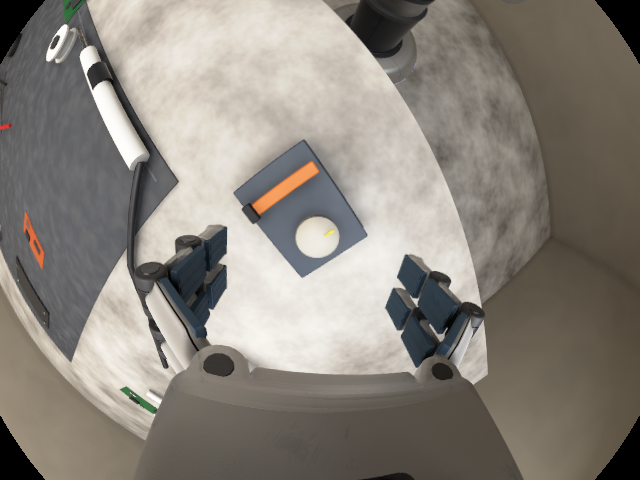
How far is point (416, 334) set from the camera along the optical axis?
11.3 cm

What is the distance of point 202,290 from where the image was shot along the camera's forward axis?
0.11 m

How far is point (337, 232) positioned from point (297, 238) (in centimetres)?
5.0

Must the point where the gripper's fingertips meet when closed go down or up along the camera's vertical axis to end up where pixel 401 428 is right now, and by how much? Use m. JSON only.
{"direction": "down", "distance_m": 0.018}

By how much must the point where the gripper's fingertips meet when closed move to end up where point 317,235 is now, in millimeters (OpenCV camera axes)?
(1, -27, 113)

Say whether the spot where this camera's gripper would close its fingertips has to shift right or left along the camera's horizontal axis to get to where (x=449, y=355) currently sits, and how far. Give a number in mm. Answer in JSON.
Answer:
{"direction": "right", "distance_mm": 51}

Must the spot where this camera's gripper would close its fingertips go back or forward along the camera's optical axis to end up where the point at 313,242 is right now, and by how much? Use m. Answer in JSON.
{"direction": "forward", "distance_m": 0.116}

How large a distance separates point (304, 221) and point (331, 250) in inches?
1.97

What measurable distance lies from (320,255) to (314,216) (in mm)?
50

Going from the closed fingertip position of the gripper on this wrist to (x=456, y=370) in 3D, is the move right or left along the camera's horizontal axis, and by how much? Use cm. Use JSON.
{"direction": "right", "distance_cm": 4.7}

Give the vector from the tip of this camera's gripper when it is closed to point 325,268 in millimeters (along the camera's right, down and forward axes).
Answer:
(13, 24, 206)

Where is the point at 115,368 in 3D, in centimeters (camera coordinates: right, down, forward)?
(-76.4, 48.0, 46.1)

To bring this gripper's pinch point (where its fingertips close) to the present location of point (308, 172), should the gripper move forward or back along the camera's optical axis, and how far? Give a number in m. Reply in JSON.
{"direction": "forward", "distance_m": 0.095}

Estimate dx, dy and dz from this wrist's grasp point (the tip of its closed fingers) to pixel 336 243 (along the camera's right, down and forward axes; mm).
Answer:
(25, -18, 126)

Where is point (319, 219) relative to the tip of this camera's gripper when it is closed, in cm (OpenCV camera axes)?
(0.3, -4.6, 11.4)

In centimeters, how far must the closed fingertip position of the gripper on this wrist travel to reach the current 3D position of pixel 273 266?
21.1

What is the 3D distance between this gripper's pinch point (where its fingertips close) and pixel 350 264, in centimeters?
21.4

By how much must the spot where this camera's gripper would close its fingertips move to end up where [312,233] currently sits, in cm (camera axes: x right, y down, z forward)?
(-0.5, -3.0, 11.3)

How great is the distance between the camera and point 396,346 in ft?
1.44

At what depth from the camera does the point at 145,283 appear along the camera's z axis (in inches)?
2.49
